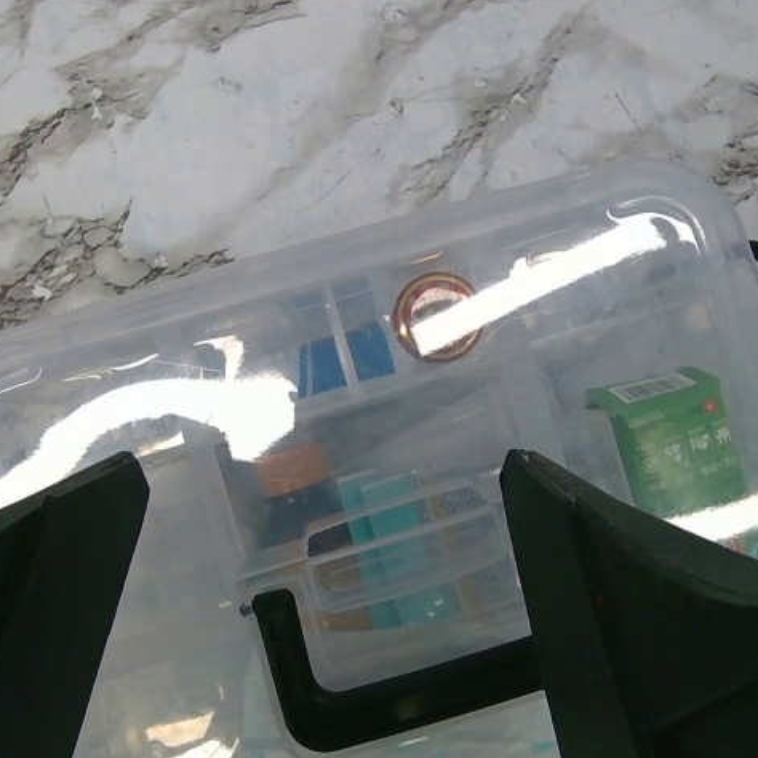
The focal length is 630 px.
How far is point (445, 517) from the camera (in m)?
0.156
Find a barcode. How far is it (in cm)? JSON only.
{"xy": [658, 386], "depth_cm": 16.3}
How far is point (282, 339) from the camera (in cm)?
15.7
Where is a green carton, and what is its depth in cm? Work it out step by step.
Location: (669, 419)
Edges: (651, 378), (685, 511)
Span in the image = sqrt((685 - 651)**2 + (511 - 378)**2) = 137 px
Real span ~ 3.6 cm
Distance = focal length * real span / span in the image = 630 * 3.6 / 137 = 16.6 cm
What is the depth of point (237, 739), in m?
0.152
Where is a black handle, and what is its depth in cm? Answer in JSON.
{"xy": [327, 722], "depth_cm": 15.0}
